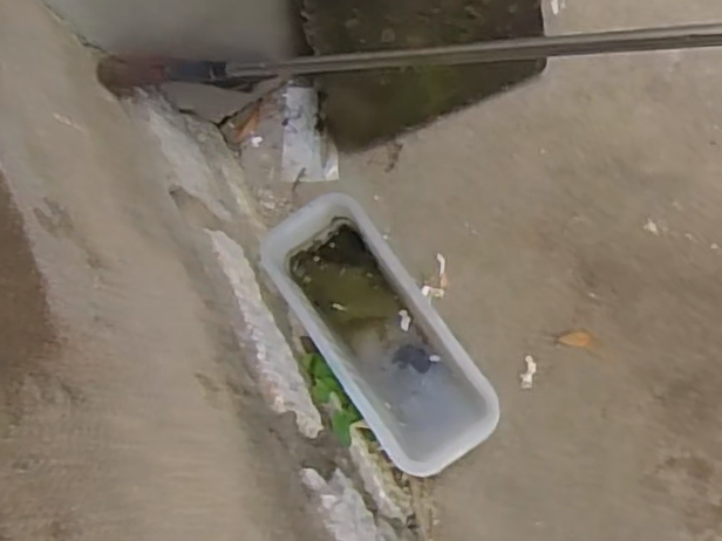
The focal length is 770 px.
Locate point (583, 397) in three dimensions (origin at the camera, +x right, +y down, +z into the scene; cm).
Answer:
(31.2, 17.9, 108.0)

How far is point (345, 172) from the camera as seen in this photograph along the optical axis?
121.5cm

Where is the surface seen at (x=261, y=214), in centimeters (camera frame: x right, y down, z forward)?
(-15.5, -8.7, 120.5)

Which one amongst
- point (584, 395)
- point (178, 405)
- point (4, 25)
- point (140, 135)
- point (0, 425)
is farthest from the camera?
point (584, 395)

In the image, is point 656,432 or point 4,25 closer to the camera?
point 4,25

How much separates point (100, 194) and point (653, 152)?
0.823 m

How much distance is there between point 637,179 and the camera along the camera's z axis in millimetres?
1146

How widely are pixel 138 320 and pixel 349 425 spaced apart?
0.490 metres

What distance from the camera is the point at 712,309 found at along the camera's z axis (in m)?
1.074

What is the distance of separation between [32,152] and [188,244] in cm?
31.0

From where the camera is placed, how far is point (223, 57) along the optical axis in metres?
1.099

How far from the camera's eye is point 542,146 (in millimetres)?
1182

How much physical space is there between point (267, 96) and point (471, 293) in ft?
1.522

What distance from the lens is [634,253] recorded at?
1.111 meters

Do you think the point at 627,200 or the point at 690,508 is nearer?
the point at 690,508

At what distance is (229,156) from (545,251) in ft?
1.695

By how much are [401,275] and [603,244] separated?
1.018 feet

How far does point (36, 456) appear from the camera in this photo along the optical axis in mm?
403

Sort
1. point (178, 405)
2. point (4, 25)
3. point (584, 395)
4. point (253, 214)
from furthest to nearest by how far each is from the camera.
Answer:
point (253, 214) → point (584, 395) → point (4, 25) → point (178, 405)

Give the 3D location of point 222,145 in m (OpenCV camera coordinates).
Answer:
(-0.221, -0.199, 1.222)

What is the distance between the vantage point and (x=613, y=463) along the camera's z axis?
1.053 m

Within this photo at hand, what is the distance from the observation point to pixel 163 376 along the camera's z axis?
618 millimetres

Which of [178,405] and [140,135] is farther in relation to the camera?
[140,135]
